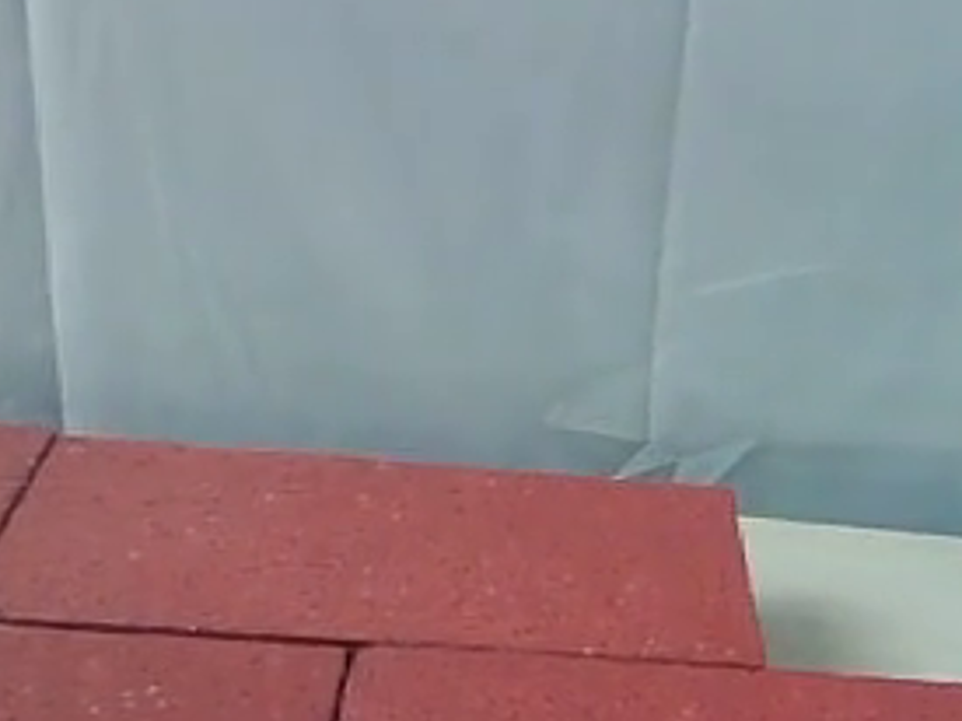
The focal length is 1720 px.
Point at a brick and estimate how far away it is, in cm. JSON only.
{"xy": [127, 537], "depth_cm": 54.5}
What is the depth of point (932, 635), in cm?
65.2
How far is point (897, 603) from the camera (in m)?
0.669
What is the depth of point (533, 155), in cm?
69.5
